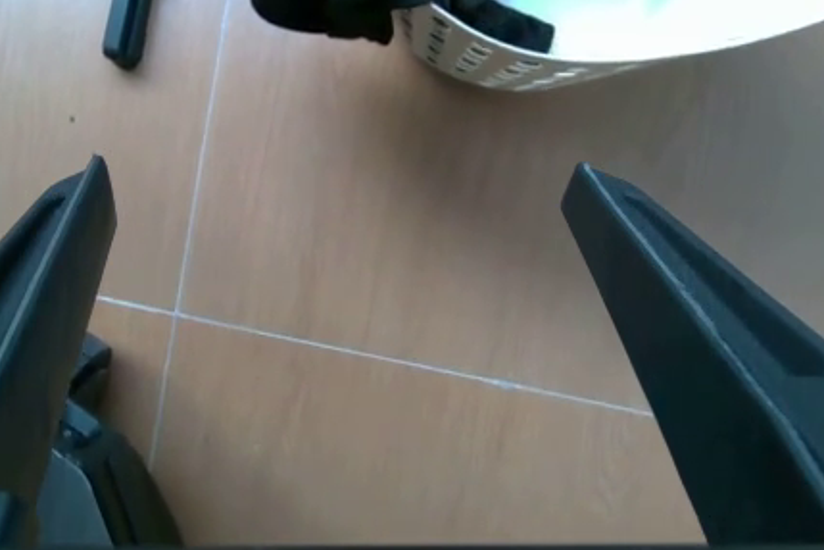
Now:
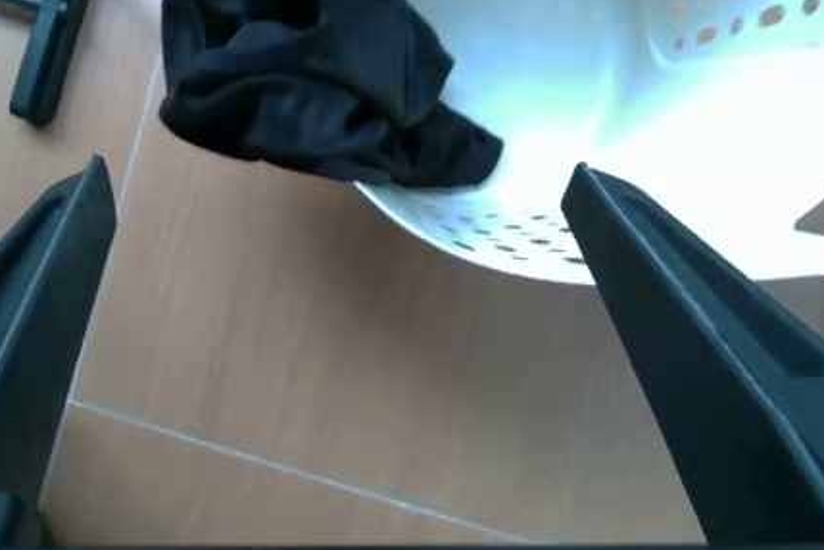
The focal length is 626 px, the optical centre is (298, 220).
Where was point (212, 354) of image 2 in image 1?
[302, 258]
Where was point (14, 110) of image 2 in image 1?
[107, 54]
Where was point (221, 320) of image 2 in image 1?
[308, 225]
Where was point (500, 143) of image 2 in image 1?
[551, 29]
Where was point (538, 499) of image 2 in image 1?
[626, 365]
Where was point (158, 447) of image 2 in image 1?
[260, 349]
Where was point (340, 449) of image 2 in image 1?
[430, 334]
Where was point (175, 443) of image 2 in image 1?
[276, 344]
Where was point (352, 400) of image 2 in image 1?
[437, 288]
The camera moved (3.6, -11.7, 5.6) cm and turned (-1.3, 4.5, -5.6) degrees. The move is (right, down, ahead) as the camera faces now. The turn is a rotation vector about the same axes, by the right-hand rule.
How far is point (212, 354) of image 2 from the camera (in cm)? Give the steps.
Match in image 1: (302, 258)
Lens distortion: small
Corrected for the turn = (302, 258) rotated by (1.3, -4.5, 5.6) degrees = (250, 242)
Shift in y = 242 - 354 = -112 px
Pixels from centre = 242 - 220 = 22 px
Depth = (focal length * move down - pixels from centre * move ahead) / shift = (626 * (-11.7) - 22 * 5.6) / (-112) = (-7324.2 - 123.2) / (-112) = -7447.4 / (-112) = 66.5 cm
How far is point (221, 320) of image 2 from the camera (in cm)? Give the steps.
Match in image 1: (308, 225)
Lens distortion: small
Corrected for the turn = (308, 225) rotated by (1.3, -4.5, 5.6) degrees = (259, 209)
Shift in y = 209 - 320 = -111 px
Pixels from centre = 209 - 220 = -11 px
Depth = (focal length * move down - pixels from centre * move ahead) / shift = (626 * (-11.7) - (-11) * 5.6) / (-111) = (-7324.2 - (-61.6)) / (-111) = -7262.6 / (-111) = 65.4 cm
